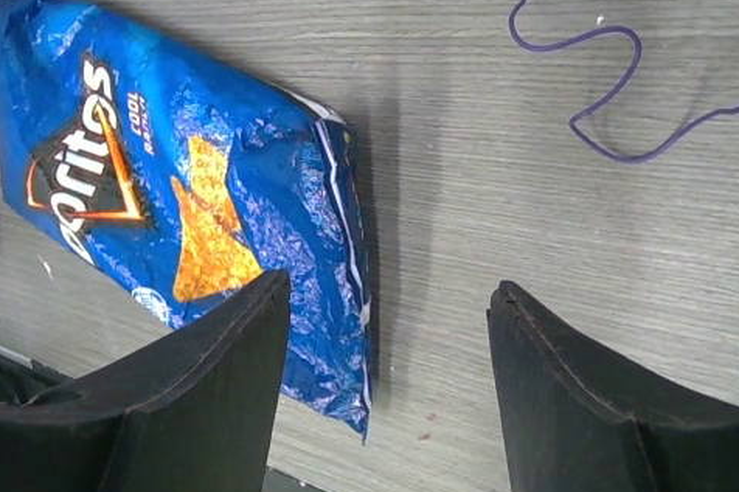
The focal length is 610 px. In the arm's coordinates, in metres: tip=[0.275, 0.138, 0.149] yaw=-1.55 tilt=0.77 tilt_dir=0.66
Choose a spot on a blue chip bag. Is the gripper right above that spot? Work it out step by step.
Blue chip bag: at (190, 177)
Spot straight below the gripper: (548, 183)
Error right in the picture ~ -0.187 m
Error up in the picture ~ -0.014 m
Picture right, in the arm's axes = (cos(yaw), sin(yaw)) = (cos(-1.55), sin(-1.55)) = (0.021, -1.000)
Picture up, in the arm's axes = (-sin(yaw), cos(yaw)) = (1.000, 0.021)
Move = error right * picture right + error up * picture up = -0.187 * (0.021, -1.000) + (-0.014) * (1.000, 0.021) = (-0.018, 0.187) m
Target = tip + move = (0.275, 0.138) + (-0.018, 0.187) = (0.257, 0.325) m
Distance to move = sqrt((-0.018)**2 + 0.187**2) = 0.188 m
Lined up (within 0.02 m)? 0.188 >= 0.02, so no
